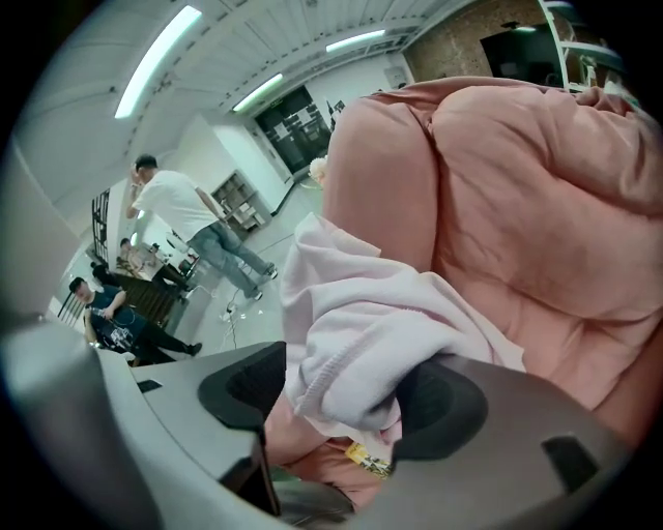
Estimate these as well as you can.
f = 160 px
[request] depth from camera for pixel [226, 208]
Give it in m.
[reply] 3.275 m
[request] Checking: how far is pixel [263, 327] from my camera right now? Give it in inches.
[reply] 55.6 in
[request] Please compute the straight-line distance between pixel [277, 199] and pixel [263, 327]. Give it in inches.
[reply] 149.2 in
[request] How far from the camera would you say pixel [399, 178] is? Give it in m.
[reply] 0.159 m
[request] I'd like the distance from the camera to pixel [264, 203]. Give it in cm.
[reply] 349.8 cm
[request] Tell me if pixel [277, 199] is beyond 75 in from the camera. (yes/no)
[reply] Yes
